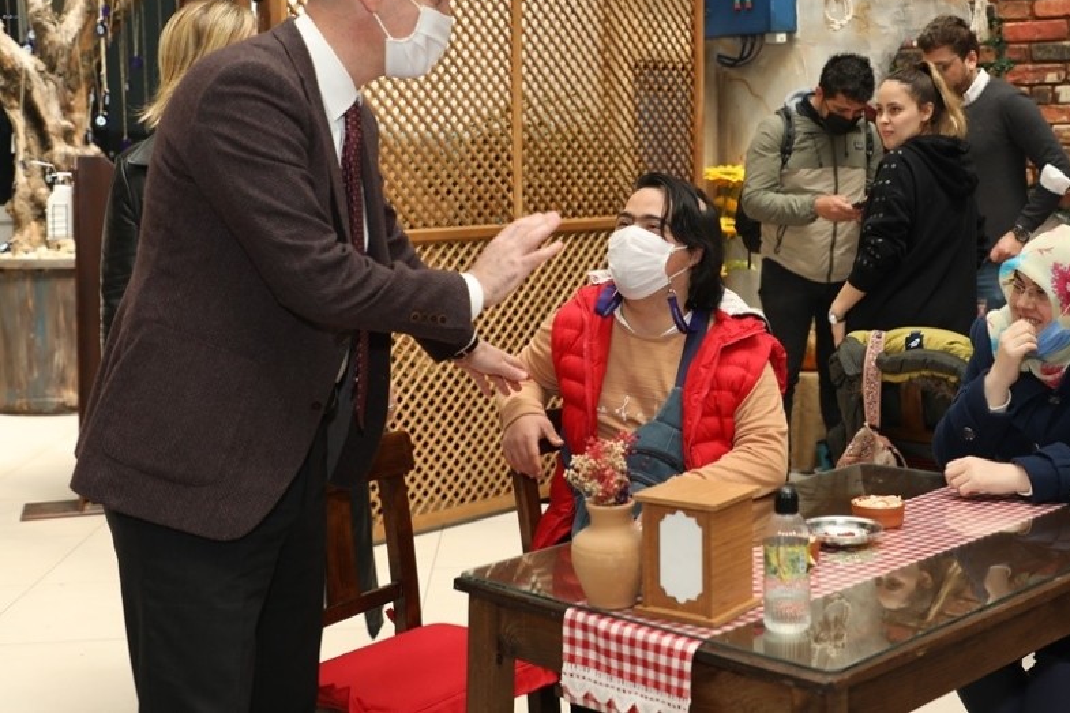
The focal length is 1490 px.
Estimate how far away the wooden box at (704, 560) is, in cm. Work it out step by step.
Edges: (696, 476), (696, 625)
Actual span: about 18.9 cm
Span in the image = 625 - 476 = 149 px
Depth = focal length * actual span / span in the image = 1490 * 18.9 / 149 = 189.0 cm
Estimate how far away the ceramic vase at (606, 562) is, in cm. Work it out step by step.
Edges: (606, 505), (606, 610)
Actual span: about 13.5 cm
Span in the image = 610 - 505 = 105 px
Depth = focal length * actual span / span in the image = 1490 * 13.5 / 105 = 191.6 cm
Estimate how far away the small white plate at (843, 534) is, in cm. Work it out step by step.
Edges: (809, 531), (880, 531)
Actual span: about 11.1 cm
Span in the image = 880 - 809 = 71 px
Depth = focal length * actual span / span in the image = 1490 * 11.1 / 71 = 232.9 cm
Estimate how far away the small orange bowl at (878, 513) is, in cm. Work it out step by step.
Edges: (851, 512), (904, 512)
Actual span: about 8.5 cm
Span in the image = 904 - 851 = 53 px
Depth = focal length * actual span / span in the image = 1490 * 8.5 / 53 = 239.0 cm
